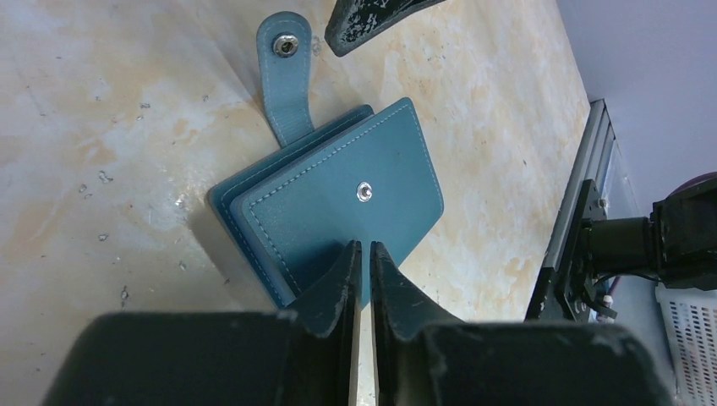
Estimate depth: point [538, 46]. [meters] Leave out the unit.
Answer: 0.418
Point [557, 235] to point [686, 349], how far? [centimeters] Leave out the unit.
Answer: 53.5
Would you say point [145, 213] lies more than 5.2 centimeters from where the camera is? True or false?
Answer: True.
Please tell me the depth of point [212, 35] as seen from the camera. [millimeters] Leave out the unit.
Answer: 146
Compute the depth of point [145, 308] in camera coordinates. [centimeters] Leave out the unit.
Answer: 11.8
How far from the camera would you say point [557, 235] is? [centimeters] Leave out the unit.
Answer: 38.6
